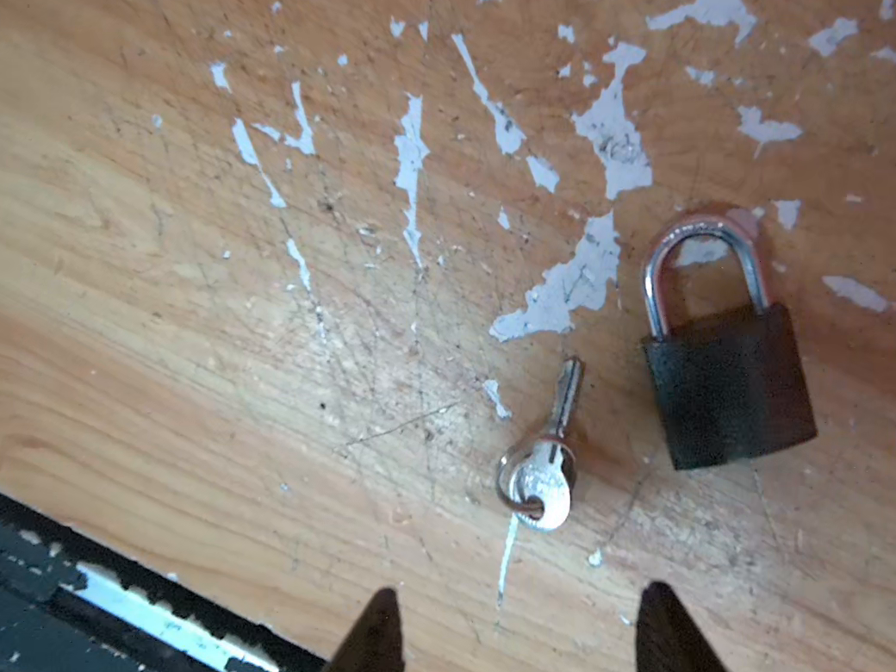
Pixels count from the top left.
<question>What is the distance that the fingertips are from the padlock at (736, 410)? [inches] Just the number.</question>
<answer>2.4</answer>
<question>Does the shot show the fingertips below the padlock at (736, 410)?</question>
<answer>yes</answer>
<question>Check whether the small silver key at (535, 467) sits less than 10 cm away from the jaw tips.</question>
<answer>yes</answer>
